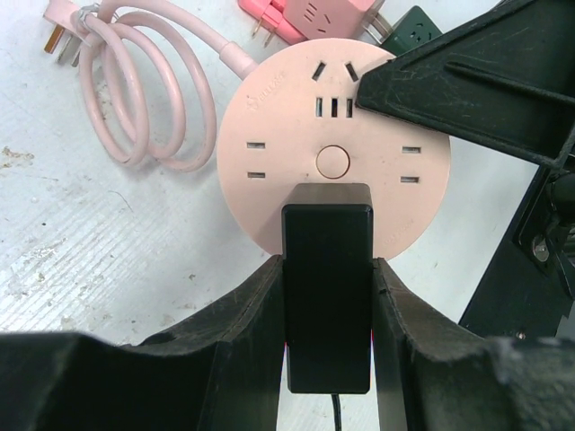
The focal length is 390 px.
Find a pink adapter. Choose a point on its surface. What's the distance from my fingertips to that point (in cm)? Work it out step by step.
Where the fingertips would meet: pixel (329, 264), depth ≈ 14.9 cm
Pink adapter: pixel (298, 138), depth ≈ 16.4 cm
Ahead = object depth - fingertip depth = 16.4 - 14.9 = 1.5 cm
Right of the fingertips ≈ -1.3 cm
Down from the fingertips ≈ -5.1 cm
Distance = sqrt(ahead^2 + right^2 + down^2) = sqrt(1.5^2 + (-1.3)^2 + (-5.1)^2) = 5.5 cm
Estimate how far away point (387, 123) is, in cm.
16.2
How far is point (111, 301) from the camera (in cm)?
24.8
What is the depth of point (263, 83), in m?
0.160
